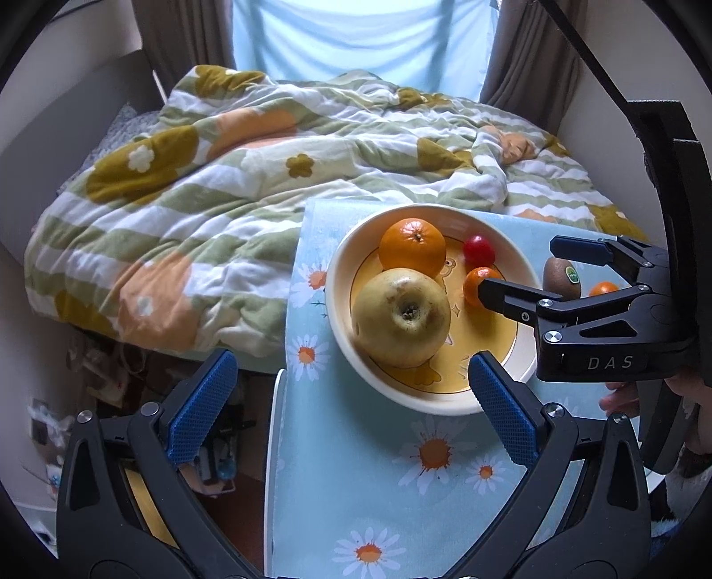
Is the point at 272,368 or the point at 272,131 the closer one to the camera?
the point at 272,368

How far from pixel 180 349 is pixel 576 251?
61.6 centimetres

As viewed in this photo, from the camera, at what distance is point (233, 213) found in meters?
0.557

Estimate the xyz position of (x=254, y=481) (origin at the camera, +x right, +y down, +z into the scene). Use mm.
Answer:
(-256, 536, 516)

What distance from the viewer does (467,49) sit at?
97.7 centimetres

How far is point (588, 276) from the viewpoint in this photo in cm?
27.3

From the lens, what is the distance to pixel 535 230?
0.311 meters

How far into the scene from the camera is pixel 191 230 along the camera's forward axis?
52.3 centimetres

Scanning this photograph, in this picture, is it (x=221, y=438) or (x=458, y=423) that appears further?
(x=221, y=438)

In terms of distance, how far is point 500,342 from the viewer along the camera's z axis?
217 millimetres

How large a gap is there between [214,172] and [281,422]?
0.579 metres

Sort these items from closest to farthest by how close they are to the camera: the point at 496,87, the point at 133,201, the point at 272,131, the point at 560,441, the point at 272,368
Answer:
the point at 560,441 < the point at 272,368 < the point at 133,201 < the point at 272,131 < the point at 496,87

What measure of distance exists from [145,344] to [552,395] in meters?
0.672

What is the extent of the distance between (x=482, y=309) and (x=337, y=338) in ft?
0.458

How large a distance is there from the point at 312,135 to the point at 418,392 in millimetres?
729

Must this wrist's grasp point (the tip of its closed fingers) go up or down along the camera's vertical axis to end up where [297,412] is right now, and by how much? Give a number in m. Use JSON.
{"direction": "down", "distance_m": 0.071}

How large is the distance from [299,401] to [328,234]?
0.169 metres

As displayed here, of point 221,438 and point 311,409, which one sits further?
point 221,438

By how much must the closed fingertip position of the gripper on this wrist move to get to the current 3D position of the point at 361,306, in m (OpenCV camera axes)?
(0.005, -0.012, 0.052)

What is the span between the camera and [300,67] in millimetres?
1093

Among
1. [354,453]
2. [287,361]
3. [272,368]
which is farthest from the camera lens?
[272,368]

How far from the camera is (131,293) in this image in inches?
17.04

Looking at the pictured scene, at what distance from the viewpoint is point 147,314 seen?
42.2cm

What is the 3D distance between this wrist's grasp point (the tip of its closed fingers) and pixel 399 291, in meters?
0.057

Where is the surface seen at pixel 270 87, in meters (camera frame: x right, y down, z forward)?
(-0.246, -0.545, 0.652)

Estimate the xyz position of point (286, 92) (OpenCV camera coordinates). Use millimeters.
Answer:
(-192, -509, 640)

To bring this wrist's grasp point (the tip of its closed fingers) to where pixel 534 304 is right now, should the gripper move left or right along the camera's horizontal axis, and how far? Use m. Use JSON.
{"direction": "right", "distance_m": 0.088}
